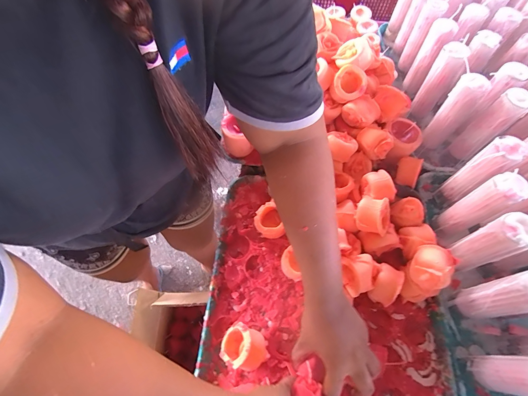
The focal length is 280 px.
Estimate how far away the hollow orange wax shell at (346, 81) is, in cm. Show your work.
Opposite edges: (348, 64), (348, 102)
Real size ≈ 6.6 cm
Size in pixels = 102 − 64 = 38 px
Distance from the camera = focal length × real size / size in pixels = 280 × 6.6 / 38 = 48.6 cm
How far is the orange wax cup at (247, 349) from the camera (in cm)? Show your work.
Opposite edges: (219, 354), (269, 354)
Real size ≈ 7.0 cm
Size in pixels = 269 − 219 = 50 px
Distance from the camera = focal length × real size / size in pixels = 280 × 7.0 / 50 = 39.2 cm
